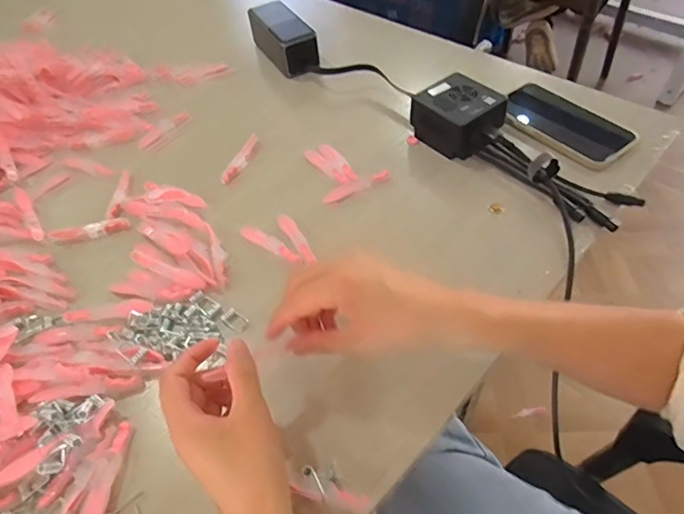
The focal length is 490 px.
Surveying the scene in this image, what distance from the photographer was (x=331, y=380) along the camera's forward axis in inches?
14.77

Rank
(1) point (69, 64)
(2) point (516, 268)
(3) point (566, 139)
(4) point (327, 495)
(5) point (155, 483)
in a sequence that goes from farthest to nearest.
(1) point (69, 64) → (3) point (566, 139) → (2) point (516, 268) → (5) point (155, 483) → (4) point (327, 495)

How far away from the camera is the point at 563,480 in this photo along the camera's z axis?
1.973 ft

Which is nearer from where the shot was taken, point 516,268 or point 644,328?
point 644,328

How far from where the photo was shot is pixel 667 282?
4.113 ft

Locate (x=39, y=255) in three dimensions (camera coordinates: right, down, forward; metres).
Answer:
(-0.299, -0.002, 0.481)

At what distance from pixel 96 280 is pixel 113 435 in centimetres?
16.1

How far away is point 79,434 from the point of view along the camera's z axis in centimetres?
35.0

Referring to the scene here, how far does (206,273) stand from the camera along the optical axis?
1.445ft

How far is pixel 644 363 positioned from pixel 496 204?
203mm

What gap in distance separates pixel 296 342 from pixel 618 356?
217mm

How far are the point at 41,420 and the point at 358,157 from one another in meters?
0.375

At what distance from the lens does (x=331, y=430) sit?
0.353m

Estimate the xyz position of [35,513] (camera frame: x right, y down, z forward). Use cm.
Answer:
(-21.0, 17.5, 33.3)

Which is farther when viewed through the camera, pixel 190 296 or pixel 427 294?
pixel 190 296

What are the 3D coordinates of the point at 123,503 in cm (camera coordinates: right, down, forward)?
(-14.9, 16.8, 33.3)

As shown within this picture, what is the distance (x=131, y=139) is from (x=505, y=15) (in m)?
1.602

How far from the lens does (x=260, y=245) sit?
46.8 centimetres

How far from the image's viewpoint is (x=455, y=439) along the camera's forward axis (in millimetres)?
425

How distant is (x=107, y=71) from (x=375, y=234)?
438 mm

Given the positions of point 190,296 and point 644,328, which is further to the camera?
point 190,296

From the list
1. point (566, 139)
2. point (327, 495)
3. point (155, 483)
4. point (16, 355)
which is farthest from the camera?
point (566, 139)

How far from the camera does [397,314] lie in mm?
314
